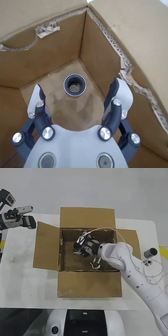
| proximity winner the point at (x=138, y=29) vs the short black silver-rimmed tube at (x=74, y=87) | The point at (x=138, y=29). |
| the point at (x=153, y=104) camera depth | 10.0 centimeters. |
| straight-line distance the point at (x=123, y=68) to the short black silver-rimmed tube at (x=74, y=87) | 15.2 centimeters. |
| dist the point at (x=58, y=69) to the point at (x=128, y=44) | 20.0 centimeters. |
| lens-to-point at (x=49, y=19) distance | 9.6 centimeters. |
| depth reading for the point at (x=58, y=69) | 23.8 centimeters. |
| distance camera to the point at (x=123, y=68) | 11.1 centimeters. |
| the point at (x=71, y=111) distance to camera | 22.4 centimeters. |
